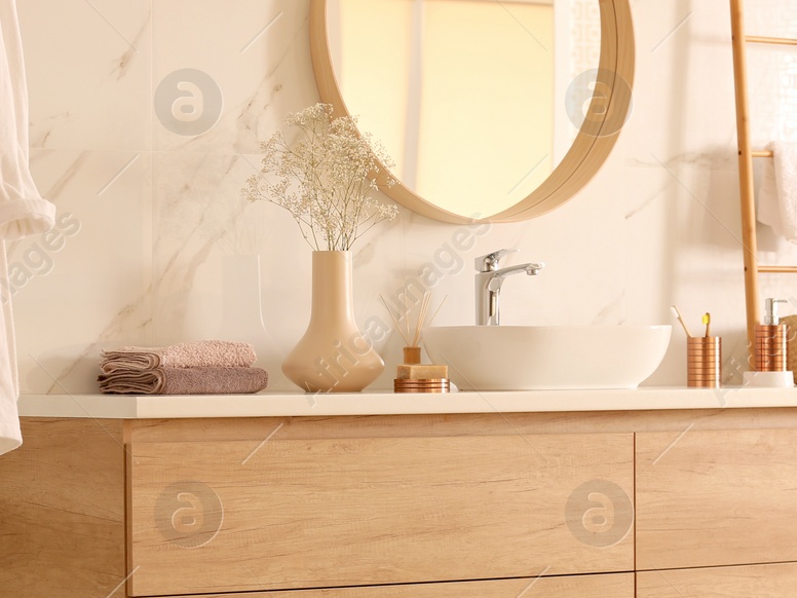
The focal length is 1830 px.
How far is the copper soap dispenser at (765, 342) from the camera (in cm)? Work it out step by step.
Opposite edges: (768, 297), (768, 387)
True size: about 19.0 cm
Apparent size = 387 - 297 = 90 px
Distance = focal length * true size / apparent size = 1830 * 19.0 / 90 = 386.3 cm
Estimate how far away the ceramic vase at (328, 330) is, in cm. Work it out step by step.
Opposite edges: (333, 250), (333, 392)
True size: about 26.5 cm
Apparent size = 392 - 250 = 142 px
Distance = focal length * true size / apparent size = 1830 * 26.5 / 142 = 341.5 cm
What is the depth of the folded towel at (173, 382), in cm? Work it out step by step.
Opposite edges: (98, 380), (267, 380)
True size: about 29.9 cm
Apparent size = 267 - 98 = 169 px
Distance = focal length * true size / apparent size = 1830 * 29.9 / 169 = 323.8 cm
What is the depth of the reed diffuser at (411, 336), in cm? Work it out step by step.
Opposite edges: (410, 288), (415, 393)
True size: about 20.8 cm
Apparent size = sqrt((415 - 410)^2 + (393 - 288)^2) = 105 px
Distance = focal length * true size / apparent size = 1830 * 20.8 / 105 = 362.5 cm
